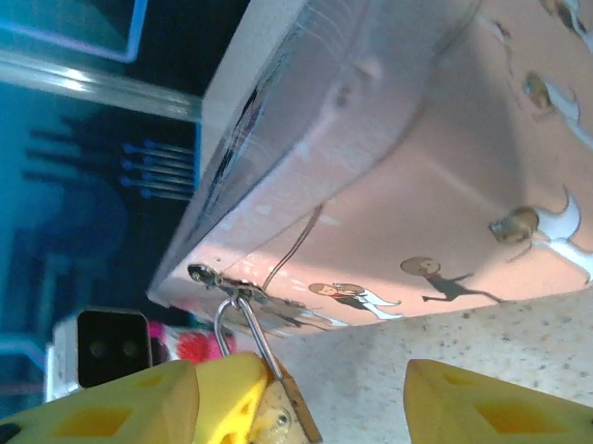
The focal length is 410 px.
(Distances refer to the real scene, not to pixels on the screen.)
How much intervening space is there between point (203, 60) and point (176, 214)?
0.309 m

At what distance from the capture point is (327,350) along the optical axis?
12.63 inches

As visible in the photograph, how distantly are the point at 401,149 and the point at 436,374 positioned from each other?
0.046 m

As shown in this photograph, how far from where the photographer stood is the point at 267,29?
53.8cm

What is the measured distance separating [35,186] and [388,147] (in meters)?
0.791

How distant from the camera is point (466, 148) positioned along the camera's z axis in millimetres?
84

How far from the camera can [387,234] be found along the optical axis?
0.111 metres

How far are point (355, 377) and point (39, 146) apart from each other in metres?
0.724

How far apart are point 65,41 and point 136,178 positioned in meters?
0.268

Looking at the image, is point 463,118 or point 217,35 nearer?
point 463,118

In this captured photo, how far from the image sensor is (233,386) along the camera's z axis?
0.145 metres

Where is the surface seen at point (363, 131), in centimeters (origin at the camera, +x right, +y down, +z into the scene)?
(1.4, -1.8, 8.3)

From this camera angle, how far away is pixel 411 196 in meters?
0.095

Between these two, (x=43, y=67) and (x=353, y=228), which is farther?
(x=43, y=67)

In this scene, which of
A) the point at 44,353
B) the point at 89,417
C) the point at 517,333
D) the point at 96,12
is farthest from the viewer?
the point at 96,12

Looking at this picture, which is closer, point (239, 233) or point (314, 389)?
point (239, 233)

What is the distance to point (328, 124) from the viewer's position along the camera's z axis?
84 millimetres

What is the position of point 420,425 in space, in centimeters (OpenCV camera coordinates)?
(2.5, 4.1, 8.0)

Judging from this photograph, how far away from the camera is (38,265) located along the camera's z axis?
0.674 meters

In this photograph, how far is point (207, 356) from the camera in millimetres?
479

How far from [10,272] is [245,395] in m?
0.679

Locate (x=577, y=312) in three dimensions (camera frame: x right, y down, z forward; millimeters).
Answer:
(113, 36, 161)

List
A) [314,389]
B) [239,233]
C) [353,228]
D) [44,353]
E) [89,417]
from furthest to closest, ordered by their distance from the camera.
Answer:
1. [44,353]
2. [314,389]
3. [239,233]
4. [353,228]
5. [89,417]
